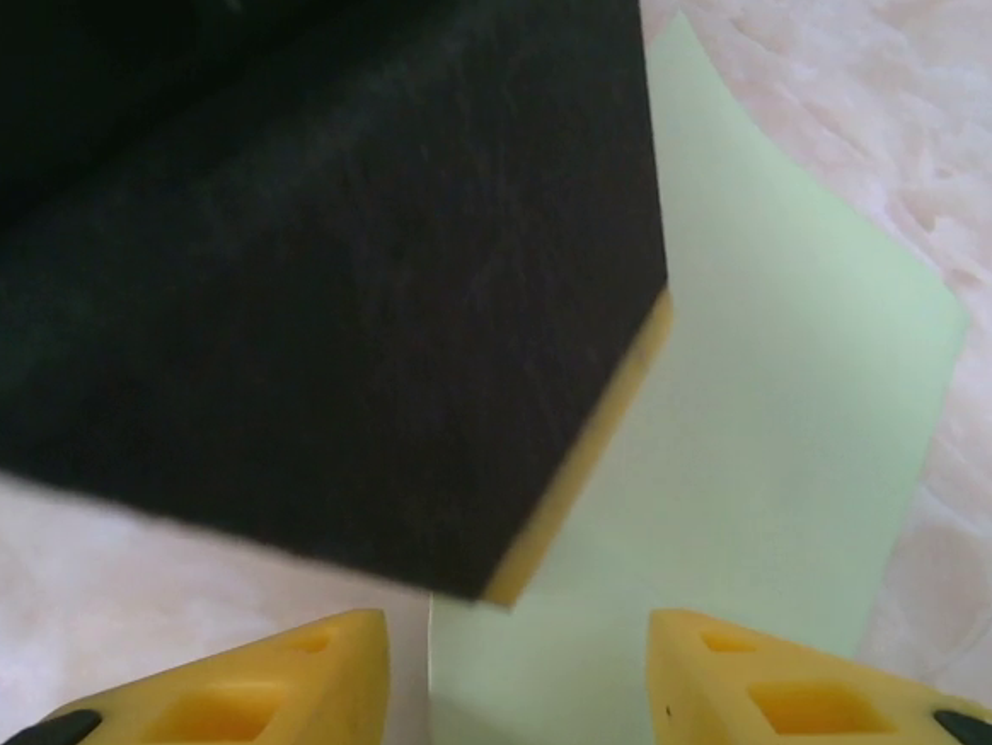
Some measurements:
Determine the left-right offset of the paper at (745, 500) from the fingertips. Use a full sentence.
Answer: The TCP must translate sideways to align with the paper at (745, 500), by 4.7 centimetres right.
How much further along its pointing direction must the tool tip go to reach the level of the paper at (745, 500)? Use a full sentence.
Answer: For the fingertips to be even with the paper at (745, 500), the arm must advance 4.5 centimetres.
